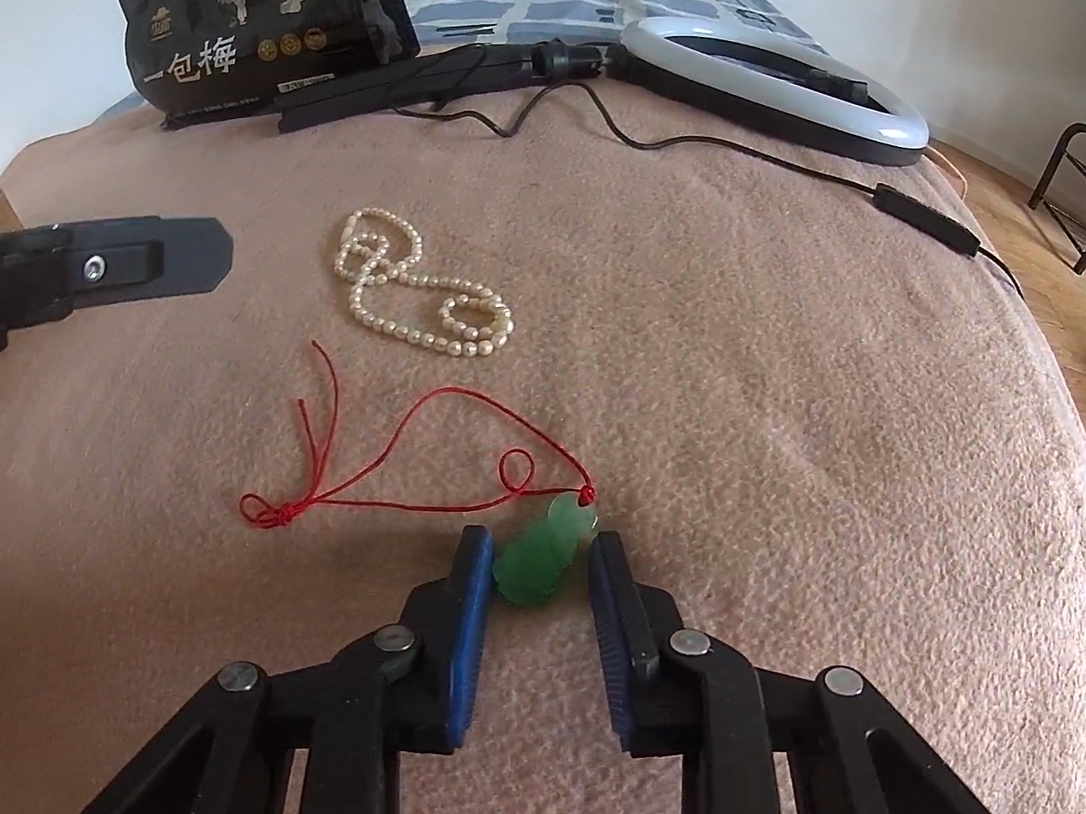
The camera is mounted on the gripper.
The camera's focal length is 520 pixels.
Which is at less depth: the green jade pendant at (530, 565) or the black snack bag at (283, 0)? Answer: green jade pendant
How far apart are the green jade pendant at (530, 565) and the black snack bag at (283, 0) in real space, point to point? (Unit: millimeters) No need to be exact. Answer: 351
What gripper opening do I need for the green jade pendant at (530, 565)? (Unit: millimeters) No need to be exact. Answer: 14
